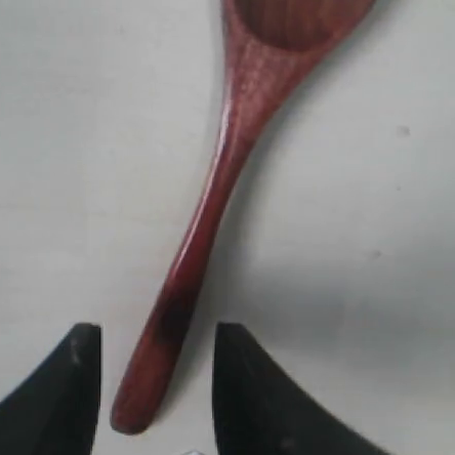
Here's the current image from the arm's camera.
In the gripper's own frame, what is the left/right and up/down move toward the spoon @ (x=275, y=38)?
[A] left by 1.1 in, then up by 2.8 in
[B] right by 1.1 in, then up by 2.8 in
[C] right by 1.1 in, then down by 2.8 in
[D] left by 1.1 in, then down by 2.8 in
B
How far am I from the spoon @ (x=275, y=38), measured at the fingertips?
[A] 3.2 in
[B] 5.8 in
A
